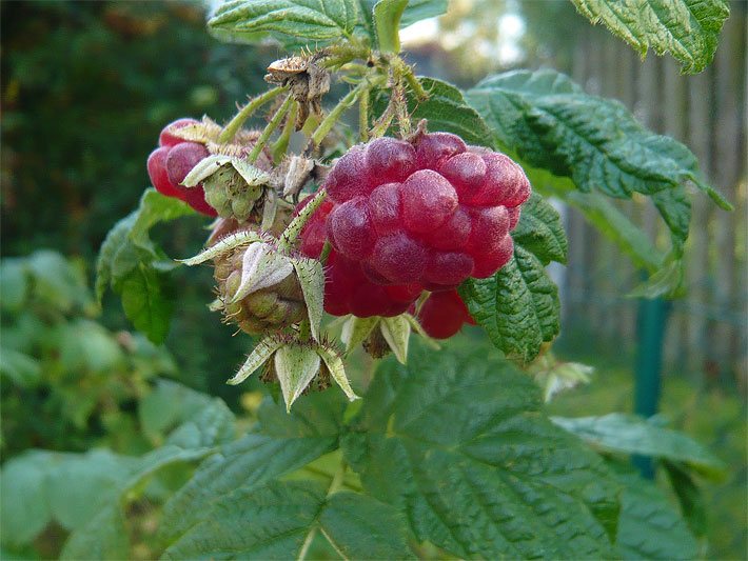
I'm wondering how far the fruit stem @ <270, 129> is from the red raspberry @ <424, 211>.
Roughly 0.028 m
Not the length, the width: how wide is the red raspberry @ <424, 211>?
Roughly 0.020 m
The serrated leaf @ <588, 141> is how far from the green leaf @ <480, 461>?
Roughly 0.044 m
